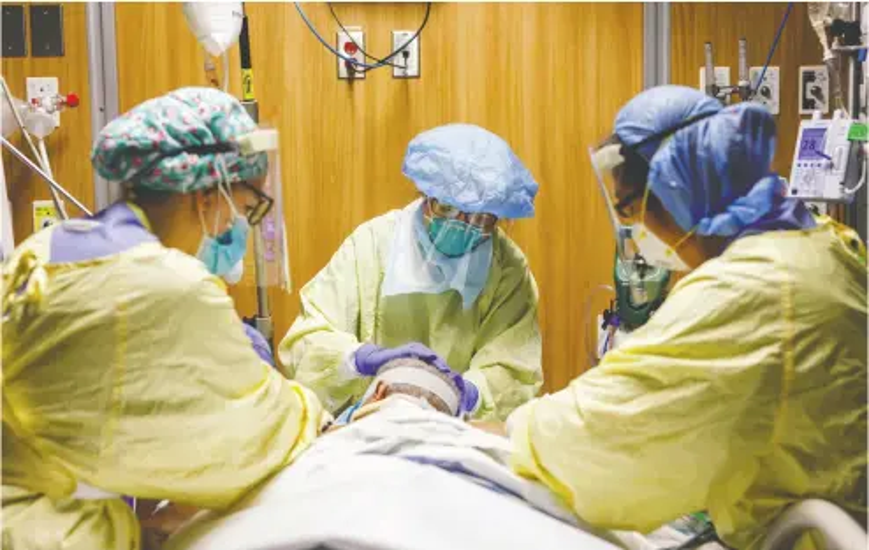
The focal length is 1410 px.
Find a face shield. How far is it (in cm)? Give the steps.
Position in the image: (266, 217)
Edges: (261, 127), (268, 285)
Apparent size = √((268 - 261)² + (285 - 127)²) = 158 px
True size ≈ 26.1 cm
Depth = focal length × true size / apparent size = 1410 × 26.1 / 158 = 232.9 cm
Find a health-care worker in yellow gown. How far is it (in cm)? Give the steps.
Position in the image: (431, 283)
Edges: (336, 410), (516, 157)
Apparent size = √((516 - 336)² + (410 - 157)²) = 310 px
True size ≈ 66.3 cm
Depth = focal length × true size / apparent size = 1410 × 66.3 / 310 = 301.6 cm
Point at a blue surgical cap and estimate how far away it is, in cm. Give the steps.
Position in the image: (704, 157)
Edges: (635, 97), (767, 211)
Apparent size = √((767 - 635)² + (211 - 97)²) = 174 px
True size ≈ 27.0 cm
Depth = focal length × true size / apparent size = 1410 × 27.0 / 174 = 218.8 cm
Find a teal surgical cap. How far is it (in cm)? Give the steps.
Position in the image: (178, 143)
Edges: (92, 151), (255, 129)
Apparent size = √((255 - 92)² + (151 - 129)²) = 164 px
True size ≈ 25.2 cm
Depth = focal length × true size / apparent size = 1410 × 25.2 / 164 = 216.7 cm
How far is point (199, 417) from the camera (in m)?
2.075
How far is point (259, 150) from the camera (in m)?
2.204
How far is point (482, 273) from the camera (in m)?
3.009
